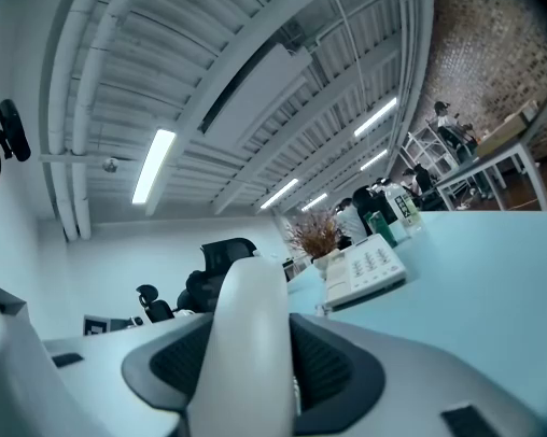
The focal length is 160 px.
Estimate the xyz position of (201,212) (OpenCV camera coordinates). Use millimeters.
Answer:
(-1598, -147, 3423)

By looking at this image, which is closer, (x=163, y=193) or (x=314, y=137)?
(x=163, y=193)

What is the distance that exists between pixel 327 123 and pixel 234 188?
2442mm

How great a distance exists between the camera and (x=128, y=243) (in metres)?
2.044

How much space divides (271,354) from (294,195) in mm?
5081

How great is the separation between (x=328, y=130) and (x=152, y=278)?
4.554 meters

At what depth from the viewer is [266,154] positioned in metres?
2.922

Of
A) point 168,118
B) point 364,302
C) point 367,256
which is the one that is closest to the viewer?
point 364,302

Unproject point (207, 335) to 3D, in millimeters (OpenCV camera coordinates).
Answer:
(-38, 70, 78)

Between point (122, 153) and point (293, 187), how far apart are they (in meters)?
4.144

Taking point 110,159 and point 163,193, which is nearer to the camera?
point 110,159

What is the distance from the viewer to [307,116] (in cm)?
251.8

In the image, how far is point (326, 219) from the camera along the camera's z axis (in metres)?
0.556

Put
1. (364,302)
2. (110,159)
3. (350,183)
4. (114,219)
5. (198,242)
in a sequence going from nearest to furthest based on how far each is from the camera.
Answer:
(364,302)
(110,159)
(114,219)
(198,242)
(350,183)

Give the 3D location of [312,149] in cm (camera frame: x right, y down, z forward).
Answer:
(97.2, -168.9, 382.6)

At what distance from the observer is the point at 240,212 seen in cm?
428.7

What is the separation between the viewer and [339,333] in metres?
0.063

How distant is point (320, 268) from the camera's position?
1.853ft

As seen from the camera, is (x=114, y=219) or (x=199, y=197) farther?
(x=199, y=197)

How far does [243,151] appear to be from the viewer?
2825mm

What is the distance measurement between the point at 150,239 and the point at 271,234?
316.0 centimetres

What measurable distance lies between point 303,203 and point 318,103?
9.778 feet

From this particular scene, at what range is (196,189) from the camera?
3016mm
